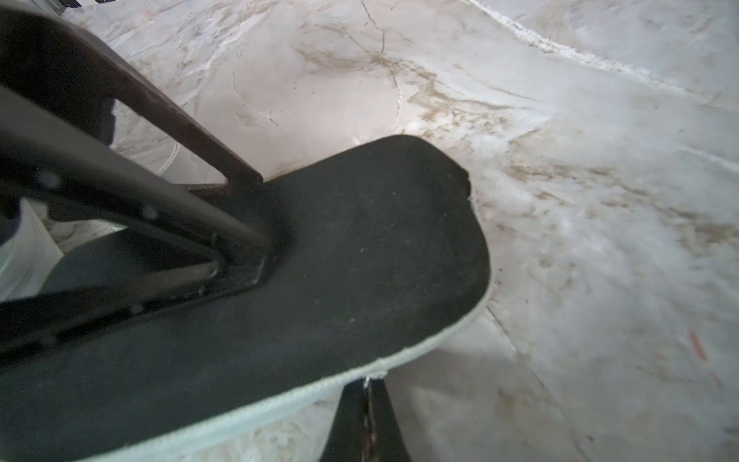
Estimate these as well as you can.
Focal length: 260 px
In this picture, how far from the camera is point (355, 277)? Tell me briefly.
Depth: 8.0 centimeters.
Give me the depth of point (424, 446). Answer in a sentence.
The depth is 8.8 centimeters.
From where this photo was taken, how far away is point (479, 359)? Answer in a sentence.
That's 9.6 centimeters.
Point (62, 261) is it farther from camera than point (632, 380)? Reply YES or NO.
YES
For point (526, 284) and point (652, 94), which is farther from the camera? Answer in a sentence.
Point (652, 94) is further.
